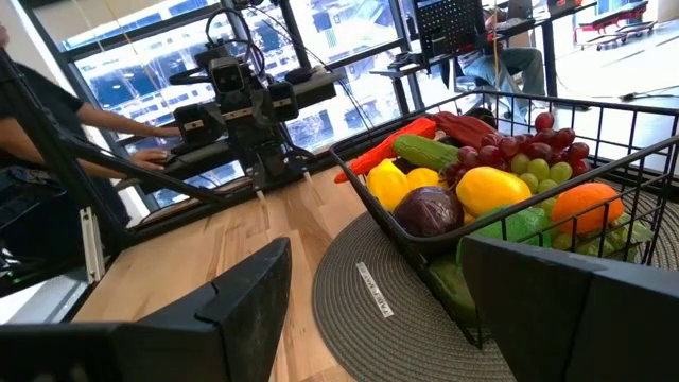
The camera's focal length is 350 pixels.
* **fingers closest to the basket @ (x=632, y=158) or the green cucumber:** The basket
